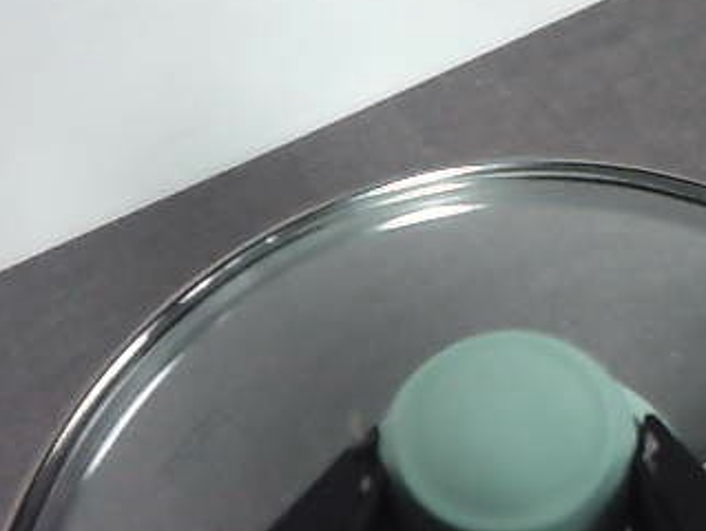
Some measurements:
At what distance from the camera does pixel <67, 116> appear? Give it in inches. 21.2 in
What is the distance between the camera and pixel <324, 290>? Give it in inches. 7.5 in
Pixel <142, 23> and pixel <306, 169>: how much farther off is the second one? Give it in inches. 3.1 in
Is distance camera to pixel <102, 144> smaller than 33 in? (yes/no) yes
